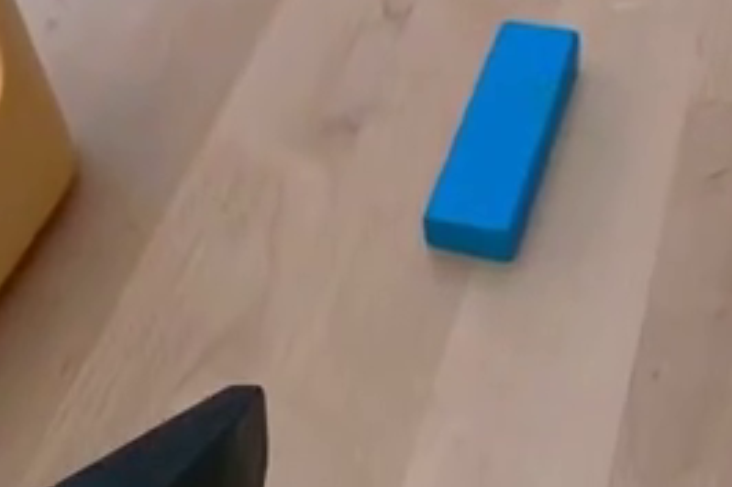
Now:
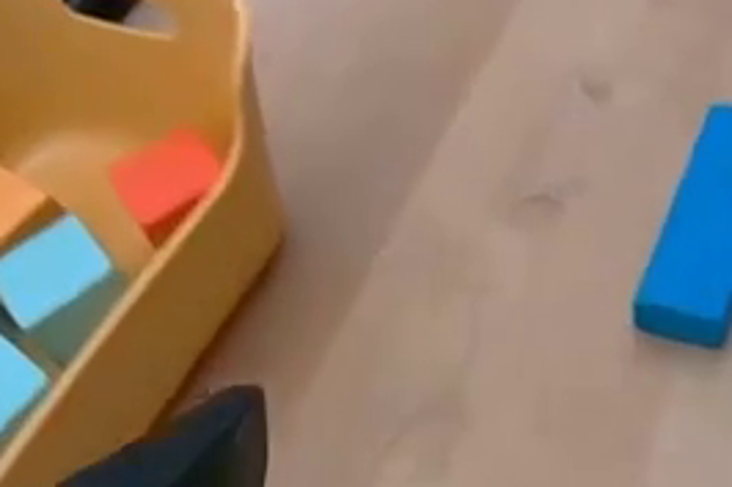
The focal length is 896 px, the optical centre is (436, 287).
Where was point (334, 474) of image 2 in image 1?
[129, 412]
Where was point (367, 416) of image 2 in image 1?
[163, 352]
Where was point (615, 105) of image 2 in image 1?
[415, 29]
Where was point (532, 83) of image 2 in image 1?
[334, 10]
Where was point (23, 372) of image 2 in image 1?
out of view
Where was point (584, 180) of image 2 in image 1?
[384, 104]
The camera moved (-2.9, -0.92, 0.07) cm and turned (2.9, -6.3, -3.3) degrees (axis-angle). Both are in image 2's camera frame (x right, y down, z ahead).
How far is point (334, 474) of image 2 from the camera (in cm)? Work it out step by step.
Match in image 1: (129, 412)
Lens distortion: small
Without the rotation = (129, 412) rotated by (-2.9, 6.3, 3.3) degrees = (226, 439)
Parallax in x = 226 - 334 = -108 px
Pixels from centre = 226 - 436 = -210 px
Depth = (focal length × move right - pixels from centre × move ahead) / parallax = (896 × (-2.9) - (-210) × 0.07) / (-108) = (-2598.4 - (-14.7)) / (-108) = -2583.7 / (-108) = 23.9 cm
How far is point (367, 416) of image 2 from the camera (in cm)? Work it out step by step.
Match in image 1: (163, 352)
Lens distortion: small
Without the rotation = (163, 352) rotated by (-2.9, 6.3, 3.3) degrees = (262, 383)
Parallax in x = 262 - 367 = -105 px
Pixels from centre = 262 - 436 = -174 px
Depth = (focal length × move right - pixels from centre × move ahead) / parallax = (896 × (-2.9) - (-174) × 0.07) / (-105) = (-2598.4 - (-12.18)) / (-105) = -2586.22 / (-105) = 24.6 cm
